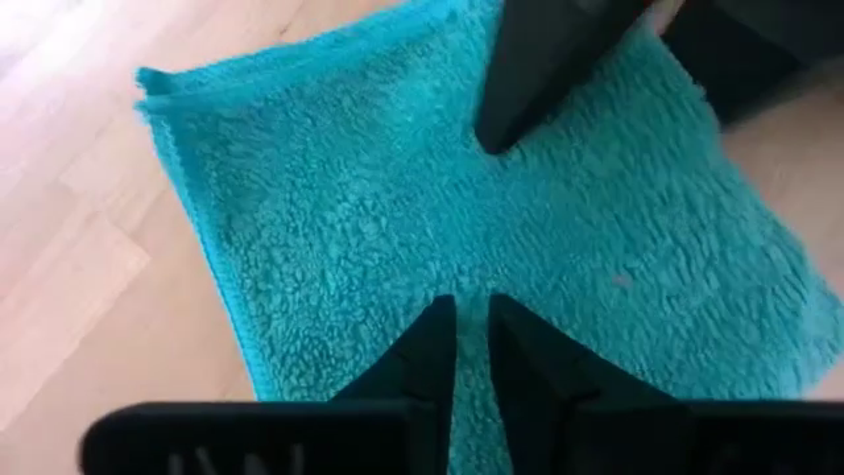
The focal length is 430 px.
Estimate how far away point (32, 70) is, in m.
0.15
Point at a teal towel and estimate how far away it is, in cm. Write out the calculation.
Pixel: (359, 213)
Edge pixels: (221, 296), (732, 166)
Size in the image = sqrt((732 - 221)**2 + (296 - 166)**2) = 527 px
True size ~ 15.7 cm
Distance = focal length * true size / size in the image = 430 * 15.7 / 527 = 12.8 cm
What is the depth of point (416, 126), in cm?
13.3
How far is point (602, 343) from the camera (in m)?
0.12
